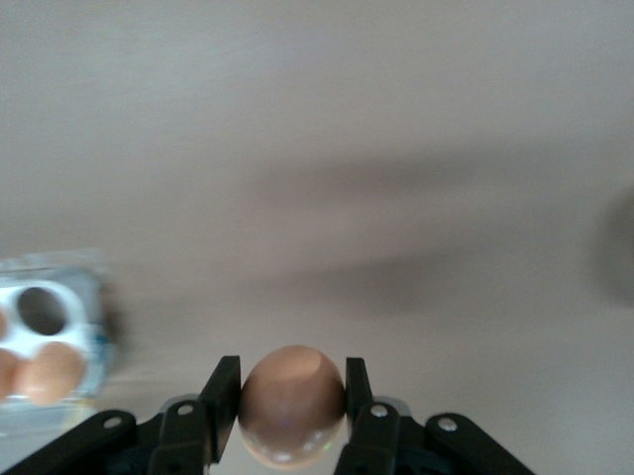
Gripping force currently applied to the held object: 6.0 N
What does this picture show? A black gripper holds a brown egg above a pale surface, with a partly visible container of more eggs at the left.
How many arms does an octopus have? An octopus has eight arms.
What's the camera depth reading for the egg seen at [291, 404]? 131 millimetres
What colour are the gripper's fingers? The gripper's fingers are black.
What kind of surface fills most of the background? A plain, pale greyish surface
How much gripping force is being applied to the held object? The gripping force is 6.0 N.
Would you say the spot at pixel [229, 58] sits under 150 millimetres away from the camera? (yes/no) no
